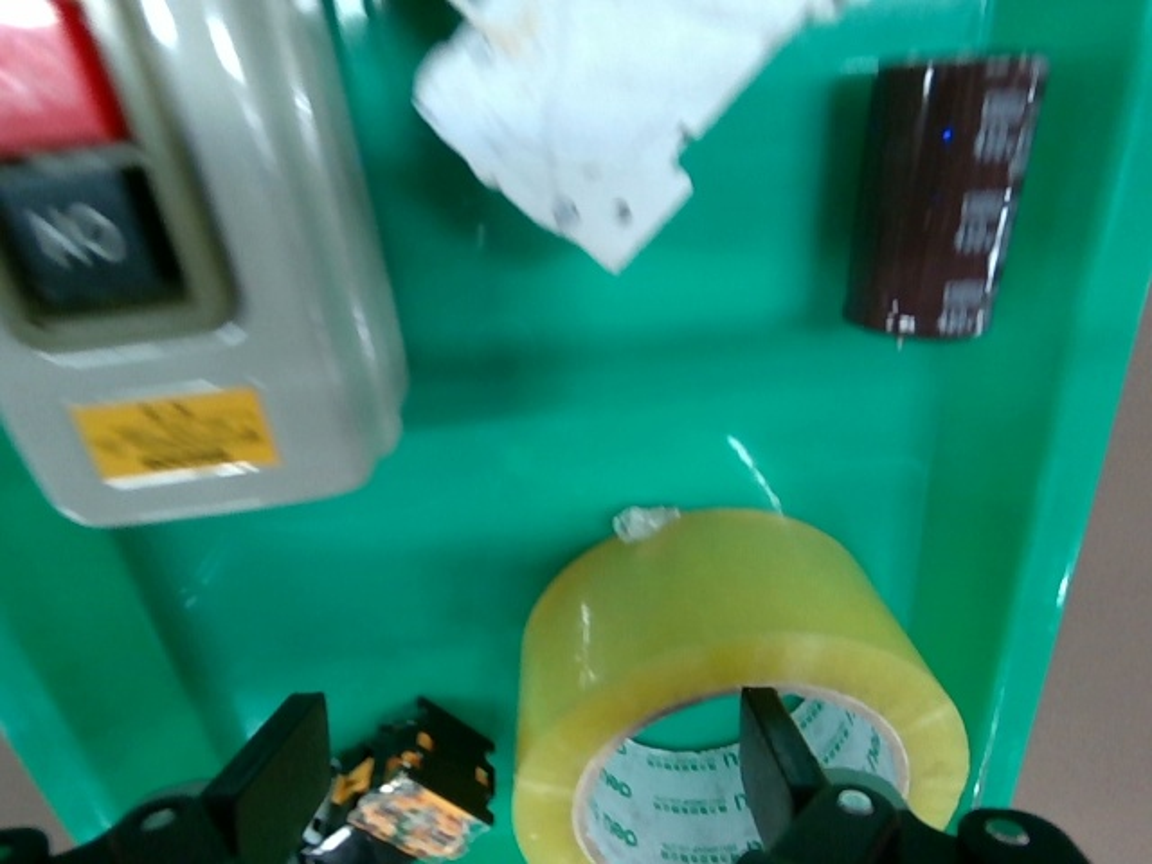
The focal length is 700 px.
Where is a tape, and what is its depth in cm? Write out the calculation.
Position in the image: (729, 602)
Endpoints: (522, 686), (940, 686)
Span in pixels = 940 - 522 = 418 px
Physical span ~ 9.7 cm
Depth = focal length * physical span / span in pixels = 700 * 9.7 / 418 = 16.2 cm
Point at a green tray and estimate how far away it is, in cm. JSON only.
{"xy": [702, 378], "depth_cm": 16.7}
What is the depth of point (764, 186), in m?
0.148
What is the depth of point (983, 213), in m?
0.128
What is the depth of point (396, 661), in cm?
20.1
